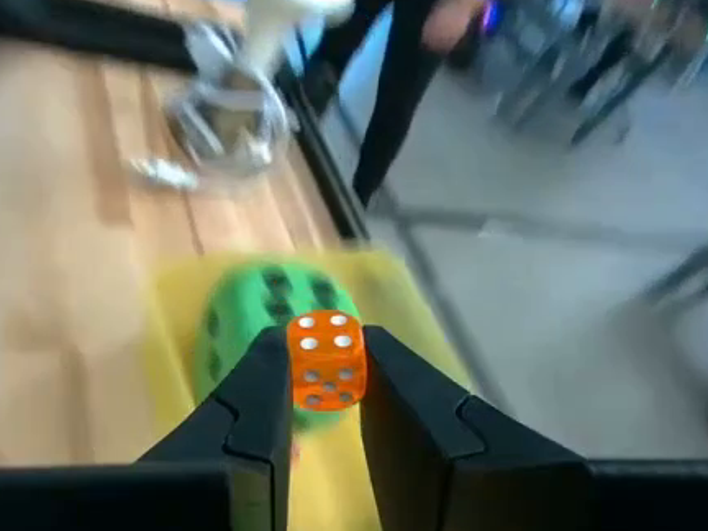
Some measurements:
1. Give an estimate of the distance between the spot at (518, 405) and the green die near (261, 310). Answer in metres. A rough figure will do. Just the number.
1.7
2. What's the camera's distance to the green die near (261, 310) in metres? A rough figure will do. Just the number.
0.3
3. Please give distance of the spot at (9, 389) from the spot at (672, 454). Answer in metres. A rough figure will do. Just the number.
2.4
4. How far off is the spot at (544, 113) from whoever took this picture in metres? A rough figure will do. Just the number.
3.6
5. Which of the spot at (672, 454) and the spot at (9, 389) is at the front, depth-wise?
spot at (9, 389)
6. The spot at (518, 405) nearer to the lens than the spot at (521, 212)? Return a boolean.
True
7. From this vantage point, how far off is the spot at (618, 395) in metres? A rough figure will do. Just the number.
2.2
